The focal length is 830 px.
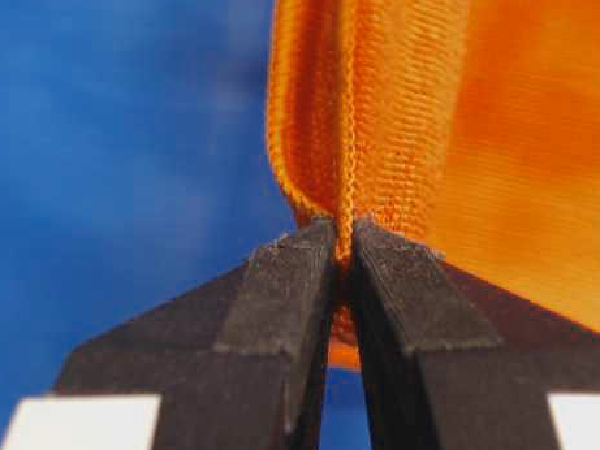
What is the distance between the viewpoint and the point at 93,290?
9.43 inches

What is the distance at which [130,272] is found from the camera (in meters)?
0.239

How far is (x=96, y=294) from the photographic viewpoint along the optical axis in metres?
0.239

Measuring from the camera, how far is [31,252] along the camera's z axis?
0.800 feet

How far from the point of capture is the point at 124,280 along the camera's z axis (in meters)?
0.239

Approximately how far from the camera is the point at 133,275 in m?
0.239

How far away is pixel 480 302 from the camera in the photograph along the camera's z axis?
0.096m

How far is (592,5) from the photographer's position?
0.212 meters
